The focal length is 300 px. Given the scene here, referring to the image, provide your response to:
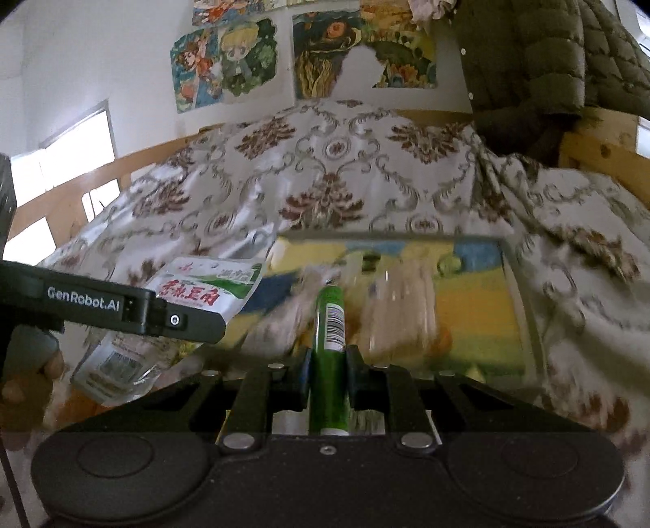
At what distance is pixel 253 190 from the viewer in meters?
0.60

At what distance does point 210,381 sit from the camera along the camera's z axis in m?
0.08

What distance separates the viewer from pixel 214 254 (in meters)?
0.46

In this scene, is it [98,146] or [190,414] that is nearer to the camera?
[190,414]

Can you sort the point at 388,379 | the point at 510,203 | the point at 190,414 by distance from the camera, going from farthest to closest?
the point at 510,203, the point at 388,379, the point at 190,414

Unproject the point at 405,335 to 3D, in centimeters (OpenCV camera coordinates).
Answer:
(5.7, 4.1, 21.9)

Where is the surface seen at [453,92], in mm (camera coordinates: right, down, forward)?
(459, -689, 892)

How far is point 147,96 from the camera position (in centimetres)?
105.3

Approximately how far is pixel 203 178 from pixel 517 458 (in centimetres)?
74.0

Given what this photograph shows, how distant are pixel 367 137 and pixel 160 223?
1.614 feet

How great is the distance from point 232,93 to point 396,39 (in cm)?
67.7

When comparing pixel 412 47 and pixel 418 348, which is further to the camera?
pixel 412 47

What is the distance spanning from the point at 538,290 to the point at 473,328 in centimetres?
8.4

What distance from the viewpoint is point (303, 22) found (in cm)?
83.1

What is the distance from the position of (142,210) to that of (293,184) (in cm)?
33.2

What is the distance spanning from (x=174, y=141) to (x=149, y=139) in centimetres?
50.2

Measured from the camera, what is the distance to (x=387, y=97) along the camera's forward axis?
3.129 ft

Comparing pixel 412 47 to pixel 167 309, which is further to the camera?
pixel 412 47

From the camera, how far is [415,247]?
0.41 meters

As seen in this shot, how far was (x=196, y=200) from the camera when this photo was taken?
2.010ft

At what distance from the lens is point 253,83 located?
99.1 centimetres

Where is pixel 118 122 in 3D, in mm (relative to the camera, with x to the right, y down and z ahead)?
(-1090, -817, 1138)

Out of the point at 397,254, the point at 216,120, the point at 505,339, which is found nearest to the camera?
the point at 505,339
